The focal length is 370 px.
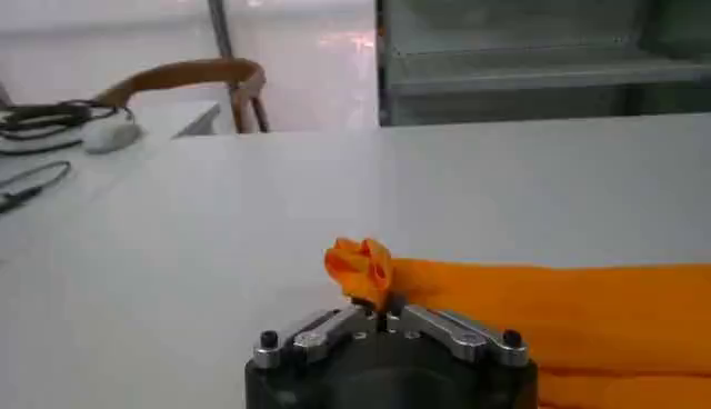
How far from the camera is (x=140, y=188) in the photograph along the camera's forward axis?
461mm

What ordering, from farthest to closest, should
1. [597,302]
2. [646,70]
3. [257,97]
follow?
1. [257,97]
2. [646,70]
3. [597,302]

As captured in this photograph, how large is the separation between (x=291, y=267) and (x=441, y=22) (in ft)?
4.286

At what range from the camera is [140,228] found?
0.379 meters

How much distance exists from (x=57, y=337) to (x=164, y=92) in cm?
176.4

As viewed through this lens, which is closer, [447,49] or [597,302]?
[597,302]

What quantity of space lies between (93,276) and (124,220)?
9.1cm

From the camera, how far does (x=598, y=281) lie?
0.866ft

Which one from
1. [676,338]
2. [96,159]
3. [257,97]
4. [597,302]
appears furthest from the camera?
[257,97]

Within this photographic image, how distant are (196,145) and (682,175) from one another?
25.12 inches

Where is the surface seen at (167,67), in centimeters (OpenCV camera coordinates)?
(-77.7, -58.2, 149.3)

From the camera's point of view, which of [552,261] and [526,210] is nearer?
[552,261]

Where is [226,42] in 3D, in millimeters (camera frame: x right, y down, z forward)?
(-588, -748, 1641)

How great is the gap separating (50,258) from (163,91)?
163.8cm

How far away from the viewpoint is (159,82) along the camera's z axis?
1488 mm

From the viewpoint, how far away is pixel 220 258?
0.328 meters

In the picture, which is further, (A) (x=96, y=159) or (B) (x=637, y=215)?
(A) (x=96, y=159)

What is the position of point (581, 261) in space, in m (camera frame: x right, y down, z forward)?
(0.179, 0.042, 0.291)

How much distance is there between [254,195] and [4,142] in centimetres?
58.3

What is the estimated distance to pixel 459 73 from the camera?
113.8 centimetres

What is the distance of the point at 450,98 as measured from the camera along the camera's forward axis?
4.733ft

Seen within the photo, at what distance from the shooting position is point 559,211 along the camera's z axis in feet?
1.155

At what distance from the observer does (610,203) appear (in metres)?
0.359
